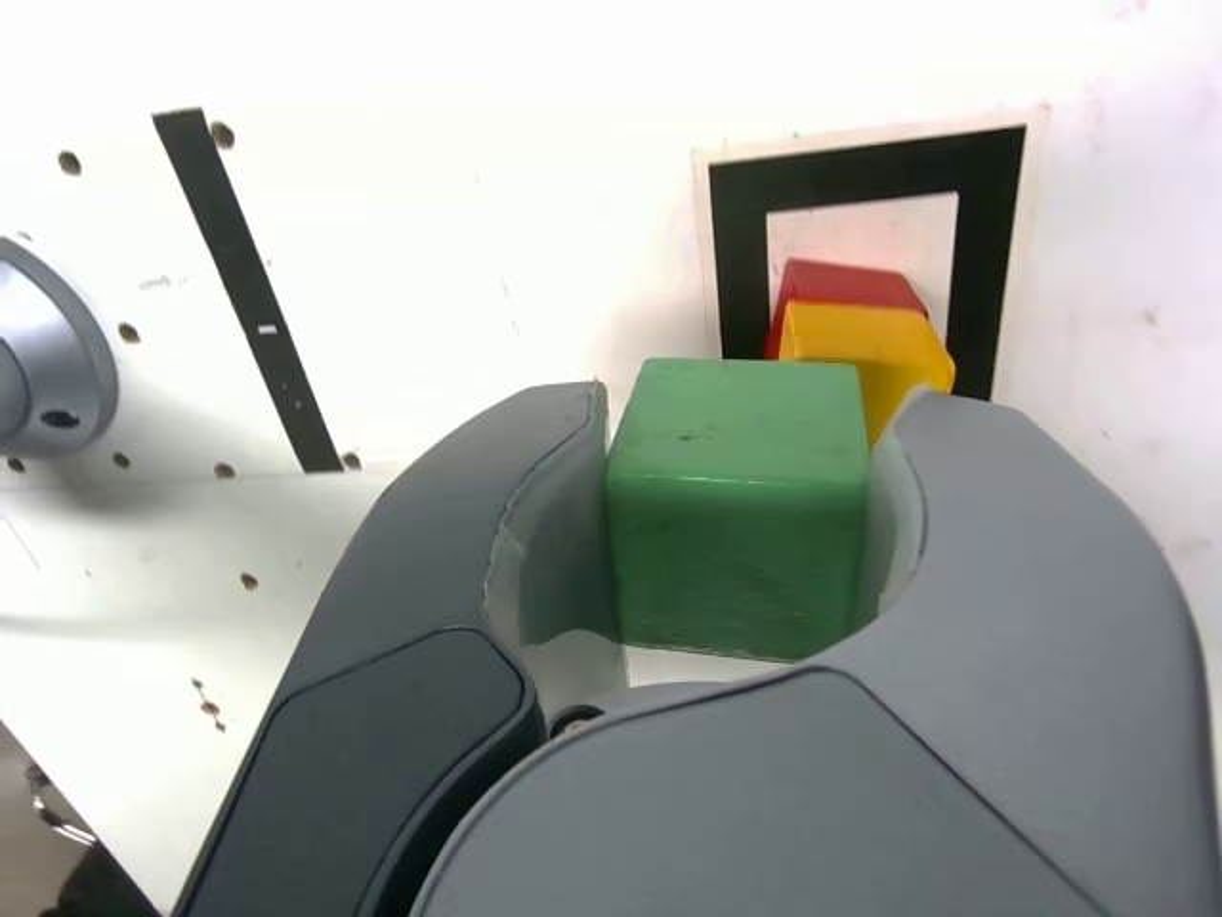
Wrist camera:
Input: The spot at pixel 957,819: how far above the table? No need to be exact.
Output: Roughly 9 in
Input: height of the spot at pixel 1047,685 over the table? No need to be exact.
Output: Roughly 9 in
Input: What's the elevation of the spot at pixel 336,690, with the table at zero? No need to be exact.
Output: Roughly 9 in
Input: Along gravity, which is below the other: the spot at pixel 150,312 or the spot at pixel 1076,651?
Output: The spot at pixel 150,312
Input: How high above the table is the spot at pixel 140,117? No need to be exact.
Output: Roughly 0 in
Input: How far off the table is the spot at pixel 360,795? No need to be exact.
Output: Roughly 9 in
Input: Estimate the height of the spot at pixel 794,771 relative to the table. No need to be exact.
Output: Roughly 9 in
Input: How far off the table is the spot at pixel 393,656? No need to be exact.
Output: Roughly 8 in
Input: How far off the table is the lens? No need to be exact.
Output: Roughly 10 in
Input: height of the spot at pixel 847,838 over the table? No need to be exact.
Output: Roughly 9 in
